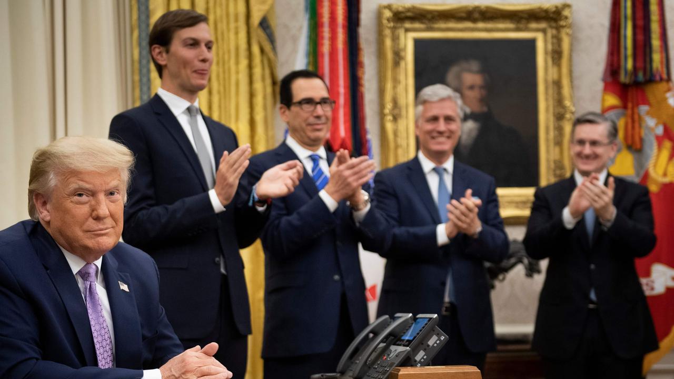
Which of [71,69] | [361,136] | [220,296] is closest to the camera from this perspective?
[220,296]

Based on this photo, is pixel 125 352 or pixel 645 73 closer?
pixel 125 352

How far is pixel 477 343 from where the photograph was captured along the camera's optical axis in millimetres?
3383

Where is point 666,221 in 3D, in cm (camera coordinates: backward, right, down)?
(-512, 220, 22)

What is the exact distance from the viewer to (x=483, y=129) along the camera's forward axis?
5.80 meters

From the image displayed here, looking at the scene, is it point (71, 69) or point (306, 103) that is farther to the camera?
point (71, 69)

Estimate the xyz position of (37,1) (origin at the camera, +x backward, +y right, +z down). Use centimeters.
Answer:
(-395, -154, -97)

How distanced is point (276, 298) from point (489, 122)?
3077 millimetres

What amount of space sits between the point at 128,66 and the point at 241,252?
4.82ft

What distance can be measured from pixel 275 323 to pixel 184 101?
3.26 ft

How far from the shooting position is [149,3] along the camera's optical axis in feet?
16.9

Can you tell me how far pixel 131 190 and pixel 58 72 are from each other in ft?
5.33

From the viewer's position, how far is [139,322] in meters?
2.07

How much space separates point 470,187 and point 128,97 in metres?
2.61

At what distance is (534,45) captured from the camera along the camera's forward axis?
587 cm

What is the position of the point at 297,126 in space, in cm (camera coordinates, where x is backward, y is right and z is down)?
(-353, -18, -29)

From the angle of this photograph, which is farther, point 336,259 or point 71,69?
point 71,69

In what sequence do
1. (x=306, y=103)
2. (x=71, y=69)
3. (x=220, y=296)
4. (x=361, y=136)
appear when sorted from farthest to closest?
(x=361, y=136) > (x=71, y=69) > (x=306, y=103) > (x=220, y=296)

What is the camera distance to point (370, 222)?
3320 mm

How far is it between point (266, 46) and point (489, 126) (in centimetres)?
179

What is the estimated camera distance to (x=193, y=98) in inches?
126

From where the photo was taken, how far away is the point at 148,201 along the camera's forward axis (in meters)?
2.91

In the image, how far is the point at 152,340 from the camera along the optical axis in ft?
7.13
